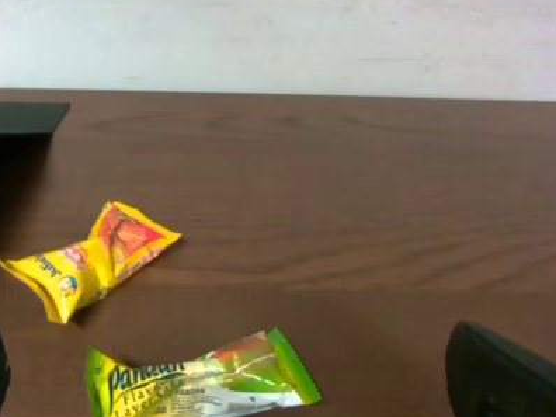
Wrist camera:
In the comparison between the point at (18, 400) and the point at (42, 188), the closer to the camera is the point at (18, 400).
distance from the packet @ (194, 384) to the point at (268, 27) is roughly 457 mm
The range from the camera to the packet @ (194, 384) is 244 mm.
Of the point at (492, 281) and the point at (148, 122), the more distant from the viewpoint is the point at (148, 122).
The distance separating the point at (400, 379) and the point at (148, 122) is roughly 377 mm.
